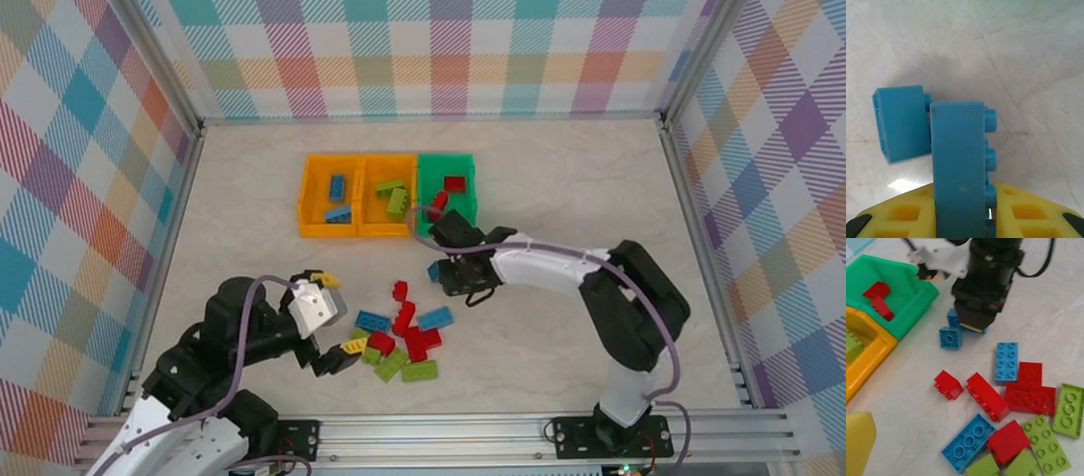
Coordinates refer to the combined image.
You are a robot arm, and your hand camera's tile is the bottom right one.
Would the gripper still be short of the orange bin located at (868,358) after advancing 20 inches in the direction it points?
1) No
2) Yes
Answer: 1) No
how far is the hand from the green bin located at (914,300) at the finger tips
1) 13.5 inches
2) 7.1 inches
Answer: 1) 13.5 inches
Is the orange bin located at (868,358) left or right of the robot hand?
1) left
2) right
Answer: 1) left
